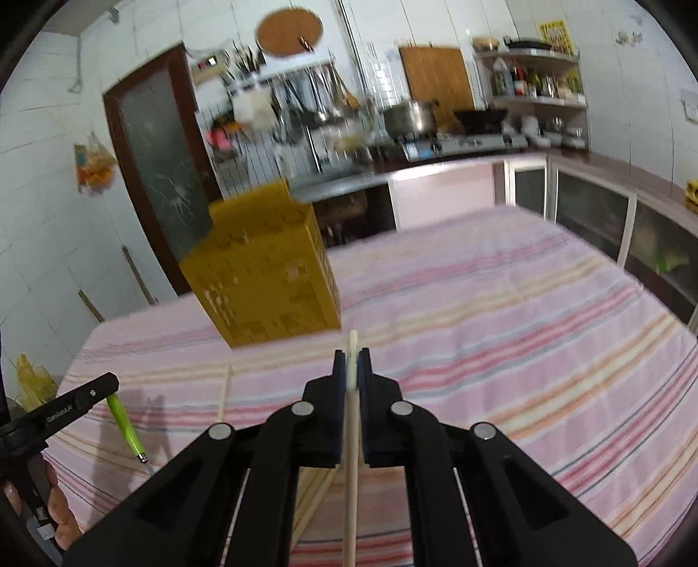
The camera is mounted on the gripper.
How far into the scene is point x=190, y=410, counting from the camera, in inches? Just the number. 9.3
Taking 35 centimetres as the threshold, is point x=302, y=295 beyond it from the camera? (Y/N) N
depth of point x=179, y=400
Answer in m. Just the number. 0.251
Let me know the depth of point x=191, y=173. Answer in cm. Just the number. 129.3
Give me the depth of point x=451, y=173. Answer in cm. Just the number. 102.8
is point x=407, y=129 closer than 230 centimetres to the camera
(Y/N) Y
